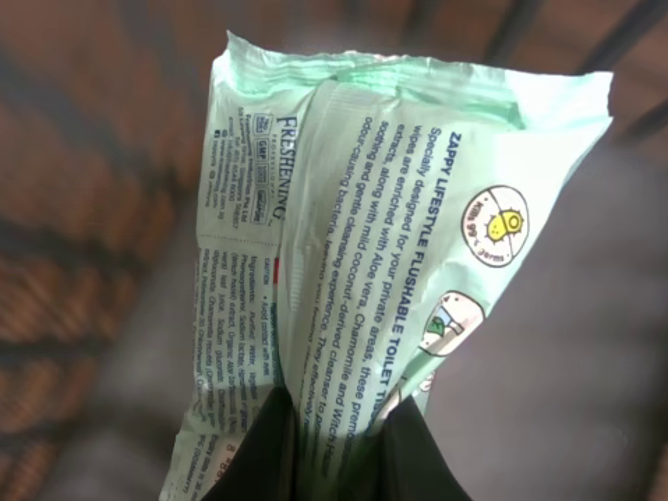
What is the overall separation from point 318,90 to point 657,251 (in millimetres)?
196

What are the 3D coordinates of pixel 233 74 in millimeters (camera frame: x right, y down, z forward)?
(-21, -37, 94)

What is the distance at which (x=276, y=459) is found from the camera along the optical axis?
6.7cm

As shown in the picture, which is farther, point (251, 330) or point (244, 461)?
point (251, 330)

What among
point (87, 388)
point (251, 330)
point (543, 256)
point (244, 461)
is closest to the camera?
point (244, 461)

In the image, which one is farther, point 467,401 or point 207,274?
point 467,401

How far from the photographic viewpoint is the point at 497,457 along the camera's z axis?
0.202 metres

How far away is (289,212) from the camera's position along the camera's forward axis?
8.5 cm

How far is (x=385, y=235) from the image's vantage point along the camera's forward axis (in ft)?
0.242

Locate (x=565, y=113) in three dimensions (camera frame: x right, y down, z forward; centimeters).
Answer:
(4.0, -2.3, 7.8)

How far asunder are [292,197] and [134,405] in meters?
0.152

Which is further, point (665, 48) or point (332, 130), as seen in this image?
point (665, 48)

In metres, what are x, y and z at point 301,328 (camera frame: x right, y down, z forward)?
(-0.006, 0.014, 0.081)

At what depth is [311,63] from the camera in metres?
0.091

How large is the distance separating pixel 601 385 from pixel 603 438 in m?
0.023

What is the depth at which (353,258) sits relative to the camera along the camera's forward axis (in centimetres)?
7.5

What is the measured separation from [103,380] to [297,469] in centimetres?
14.4

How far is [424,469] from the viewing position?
0.060 meters

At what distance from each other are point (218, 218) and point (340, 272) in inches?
1.22

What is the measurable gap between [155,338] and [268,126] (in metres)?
0.138

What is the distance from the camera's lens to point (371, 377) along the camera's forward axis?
7.4cm

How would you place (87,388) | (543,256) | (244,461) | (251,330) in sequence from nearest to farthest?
(244,461) → (251,330) → (87,388) → (543,256)

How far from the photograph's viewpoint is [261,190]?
8.8 cm
